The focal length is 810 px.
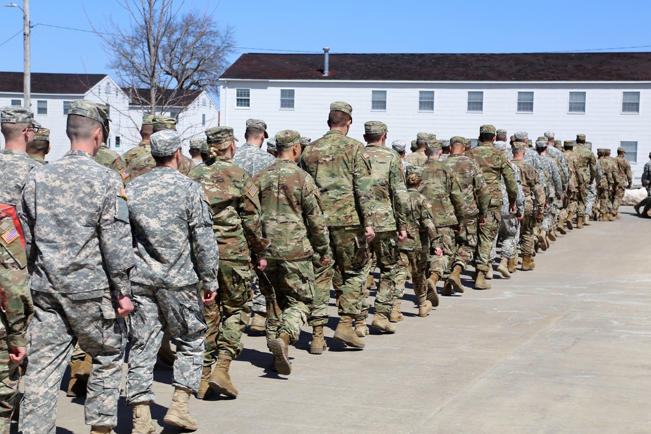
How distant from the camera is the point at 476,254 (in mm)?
13469

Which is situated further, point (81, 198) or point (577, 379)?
point (577, 379)

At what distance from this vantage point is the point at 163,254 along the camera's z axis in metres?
5.79

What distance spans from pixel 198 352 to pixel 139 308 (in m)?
0.55

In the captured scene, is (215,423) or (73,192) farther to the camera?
(215,423)

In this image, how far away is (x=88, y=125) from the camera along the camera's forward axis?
521 cm

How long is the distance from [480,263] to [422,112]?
97.1ft

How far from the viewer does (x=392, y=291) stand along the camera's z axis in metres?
9.89

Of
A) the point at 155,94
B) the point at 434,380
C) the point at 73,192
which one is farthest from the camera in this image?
the point at 155,94

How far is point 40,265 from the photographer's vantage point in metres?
5.05

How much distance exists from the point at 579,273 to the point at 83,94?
178ft

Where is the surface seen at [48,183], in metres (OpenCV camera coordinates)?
(-1.73, -0.21, 5.04)

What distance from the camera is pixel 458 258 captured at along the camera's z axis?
1291 cm

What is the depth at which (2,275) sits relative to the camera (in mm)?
4688

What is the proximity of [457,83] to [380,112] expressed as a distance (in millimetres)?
4264

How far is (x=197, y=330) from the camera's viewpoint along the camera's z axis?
19.3 feet

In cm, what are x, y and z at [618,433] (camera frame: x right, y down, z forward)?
(215, 159, 591)

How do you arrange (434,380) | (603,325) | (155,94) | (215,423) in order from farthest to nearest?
(155,94)
(603,325)
(434,380)
(215,423)

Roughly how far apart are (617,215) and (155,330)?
71.7 feet

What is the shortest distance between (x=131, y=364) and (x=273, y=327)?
203cm

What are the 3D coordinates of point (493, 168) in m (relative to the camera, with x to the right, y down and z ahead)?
(2.87, -0.82, 13.77)

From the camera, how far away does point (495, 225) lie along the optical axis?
1361cm

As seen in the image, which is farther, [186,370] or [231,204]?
[231,204]
